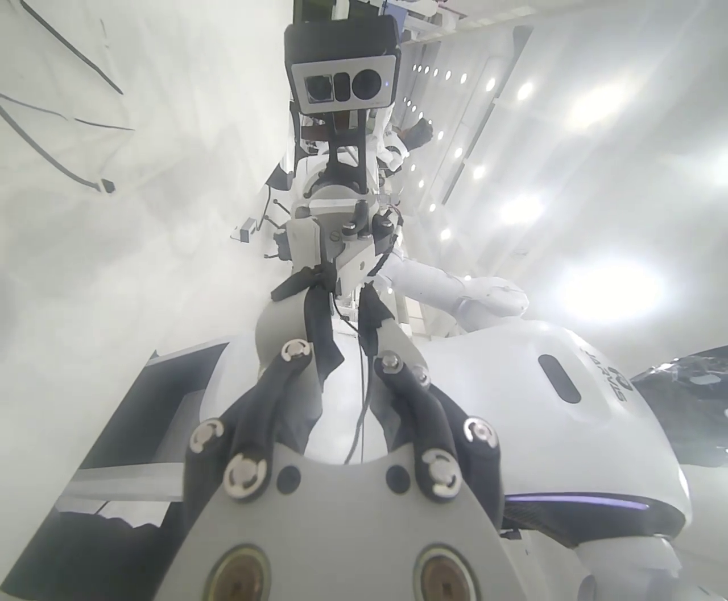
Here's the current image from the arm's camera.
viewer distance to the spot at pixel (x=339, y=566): 1.9 inches.
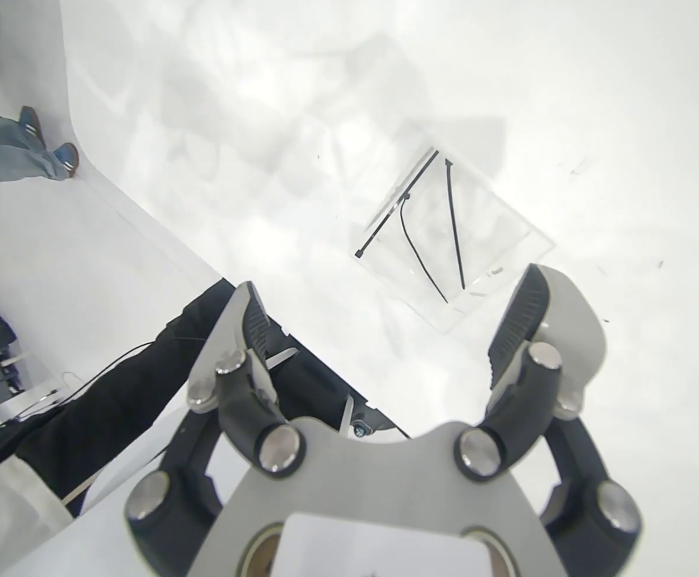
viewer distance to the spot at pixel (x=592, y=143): 4.9 inches.
